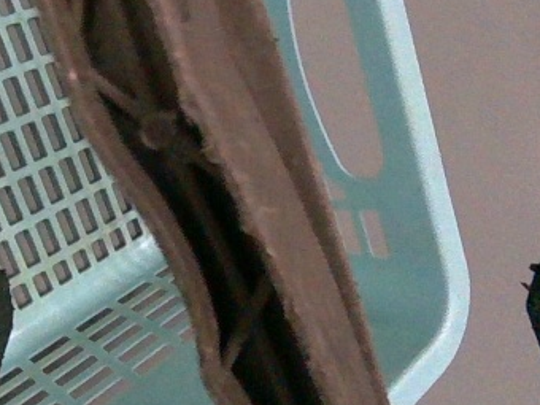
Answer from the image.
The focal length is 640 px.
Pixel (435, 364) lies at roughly 28.2 cm from the camera.
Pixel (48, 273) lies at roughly 34.8 cm from the camera.
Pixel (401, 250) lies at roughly 31.9 cm from the camera.
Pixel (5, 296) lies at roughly 9.7 cm from the camera.
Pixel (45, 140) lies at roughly 34.1 cm from the camera.
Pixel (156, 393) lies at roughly 29.5 cm from the camera.
